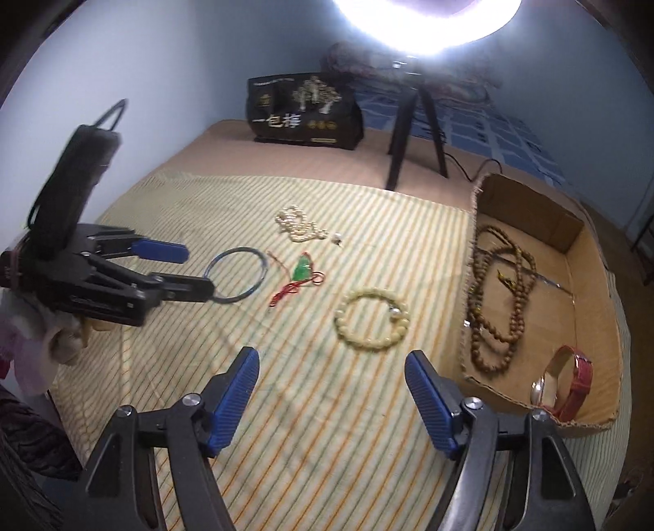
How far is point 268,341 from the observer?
0.649 feet

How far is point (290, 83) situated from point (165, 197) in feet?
1.009

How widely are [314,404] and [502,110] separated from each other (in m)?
1.651

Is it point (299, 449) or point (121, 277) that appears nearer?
point (121, 277)

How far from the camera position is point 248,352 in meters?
0.098

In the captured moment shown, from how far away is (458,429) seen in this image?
0.062m

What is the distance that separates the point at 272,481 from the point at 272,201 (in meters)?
0.309

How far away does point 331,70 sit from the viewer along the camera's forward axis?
0.823m

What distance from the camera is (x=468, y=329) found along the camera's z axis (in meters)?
0.185

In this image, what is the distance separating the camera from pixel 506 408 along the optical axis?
0.343ft

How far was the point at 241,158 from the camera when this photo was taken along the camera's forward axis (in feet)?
1.378

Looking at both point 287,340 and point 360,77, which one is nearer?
point 287,340

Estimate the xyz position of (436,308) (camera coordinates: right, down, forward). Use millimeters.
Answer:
(94, 21, 206)

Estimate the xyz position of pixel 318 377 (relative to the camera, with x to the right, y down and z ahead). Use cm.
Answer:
(-0.8, 6.9, 17.9)

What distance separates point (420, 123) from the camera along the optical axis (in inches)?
22.59

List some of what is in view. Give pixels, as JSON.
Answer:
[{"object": "bright ring light", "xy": [424, 25]}, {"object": "brown bead necklace", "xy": [496, 293]}, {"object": "red-strap watch", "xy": [569, 379]}, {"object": "bead bracelet", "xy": [371, 318]}, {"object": "cardboard box", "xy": [597, 261]}]

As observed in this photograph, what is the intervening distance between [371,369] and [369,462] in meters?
0.070

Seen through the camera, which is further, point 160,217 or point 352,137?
point 352,137
